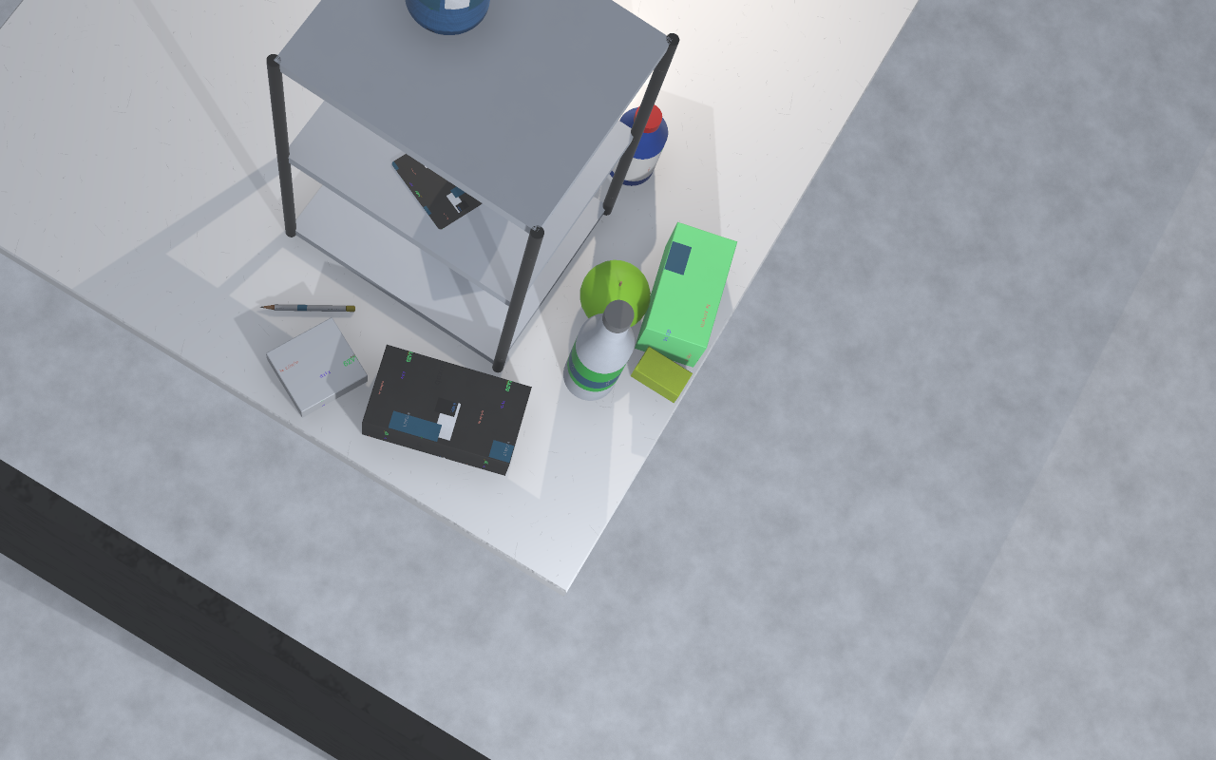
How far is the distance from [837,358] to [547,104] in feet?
4.428

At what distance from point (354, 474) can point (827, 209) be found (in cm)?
89.3

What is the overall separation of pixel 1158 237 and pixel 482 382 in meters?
1.541

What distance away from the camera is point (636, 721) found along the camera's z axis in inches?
103.36

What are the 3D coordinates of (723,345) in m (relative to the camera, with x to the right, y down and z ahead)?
(0.186, -0.056, 2.802)

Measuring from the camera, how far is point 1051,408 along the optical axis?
9.356 feet

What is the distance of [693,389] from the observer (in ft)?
9.103

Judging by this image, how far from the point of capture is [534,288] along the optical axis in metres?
1.963

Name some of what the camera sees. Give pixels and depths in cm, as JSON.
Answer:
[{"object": "pen", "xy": [311, 308], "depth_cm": 193.0}, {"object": "block", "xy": [661, 374], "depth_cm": 194.0}]

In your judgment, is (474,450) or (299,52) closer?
(299,52)

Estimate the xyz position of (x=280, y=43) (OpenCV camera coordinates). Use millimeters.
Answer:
(-378, -389, 2014)

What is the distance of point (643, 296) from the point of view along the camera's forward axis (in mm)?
1929

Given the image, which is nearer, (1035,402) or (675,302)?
(675,302)

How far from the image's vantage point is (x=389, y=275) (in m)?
1.943

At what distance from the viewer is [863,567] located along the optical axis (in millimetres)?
2737

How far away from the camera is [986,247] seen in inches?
114.62

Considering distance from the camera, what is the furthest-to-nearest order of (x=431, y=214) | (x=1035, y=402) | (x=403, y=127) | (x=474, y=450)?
(x=1035, y=402)
(x=474, y=450)
(x=431, y=214)
(x=403, y=127)

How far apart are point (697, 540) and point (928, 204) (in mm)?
703
